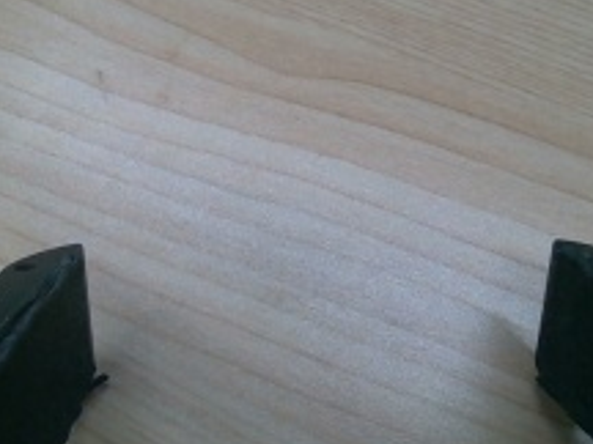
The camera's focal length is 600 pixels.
1. Ranking the spot at pixel (201, 349) and the spot at pixel (558, 190) by distance from the camera, which comes out farther?
spot at pixel (558, 190)
2. Checking: how far is the spot at pixel (253, 294) from my camera right now, in millimeters? Roughly is fine.
110
3. Ranking the spot at pixel (479, 434) and the spot at pixel (91, 9) by distance from the camera, which comes out farther?
spot at pixel (91, 9)
4. Does the camera see the spot at pixel (31, 437) at a greater distance than the spot at pixel (547, 58)? True or false?
False
5. Determine the distance from the spot at pixel (253, 294) to the spot at pixel (558, 190). Give it in millimeters. Roughly is fine.
66
